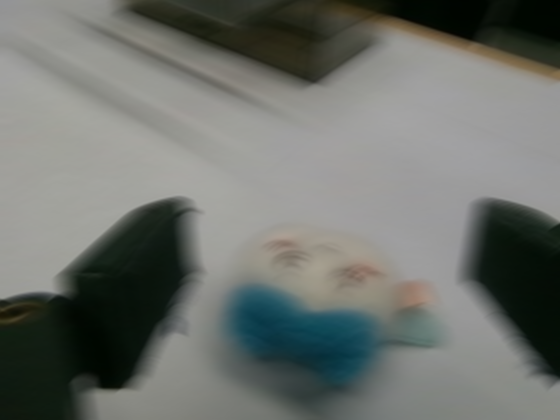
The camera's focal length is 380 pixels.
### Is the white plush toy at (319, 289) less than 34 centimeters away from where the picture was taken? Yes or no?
yes

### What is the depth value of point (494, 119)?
29.2 centimeters

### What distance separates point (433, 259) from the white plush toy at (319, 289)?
8.3 centimeters

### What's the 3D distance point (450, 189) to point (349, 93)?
12.1 centimeters

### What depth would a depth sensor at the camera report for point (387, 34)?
40.5 centimeters

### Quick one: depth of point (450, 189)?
22.8 centimeters

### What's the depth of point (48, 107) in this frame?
26.2 centimeters

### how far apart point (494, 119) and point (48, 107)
32.7 centimeters

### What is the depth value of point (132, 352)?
7.1 centimeters

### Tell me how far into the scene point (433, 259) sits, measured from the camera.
18.9 centimeters

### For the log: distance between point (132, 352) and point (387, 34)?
42.3 centimeters

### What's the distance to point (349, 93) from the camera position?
30.4 centimeters

